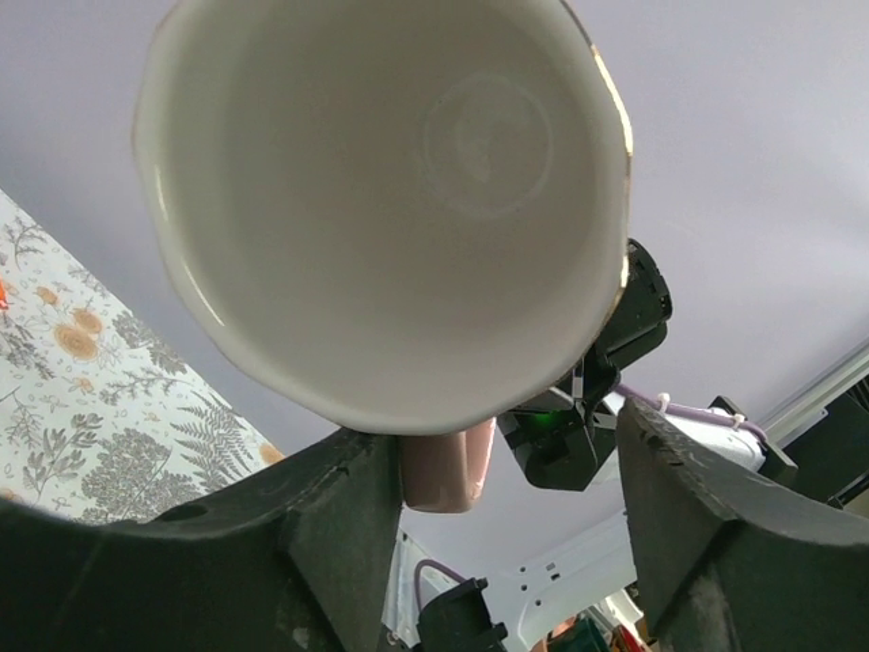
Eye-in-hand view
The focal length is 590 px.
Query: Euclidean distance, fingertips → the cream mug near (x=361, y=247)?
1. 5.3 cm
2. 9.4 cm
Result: 1
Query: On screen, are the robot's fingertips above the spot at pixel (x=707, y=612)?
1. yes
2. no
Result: 1
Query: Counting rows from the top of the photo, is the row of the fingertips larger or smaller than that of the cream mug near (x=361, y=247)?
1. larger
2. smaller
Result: 1
